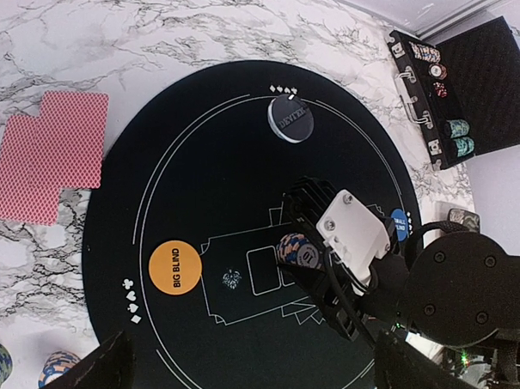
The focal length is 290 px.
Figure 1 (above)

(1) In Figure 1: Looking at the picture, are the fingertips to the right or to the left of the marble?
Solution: right
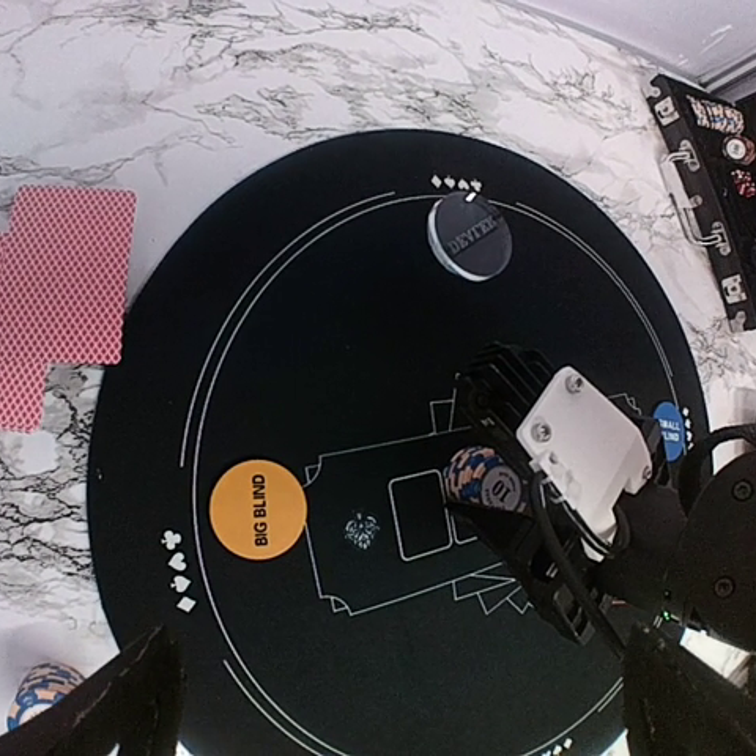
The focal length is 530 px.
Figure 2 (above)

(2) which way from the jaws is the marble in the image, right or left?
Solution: left
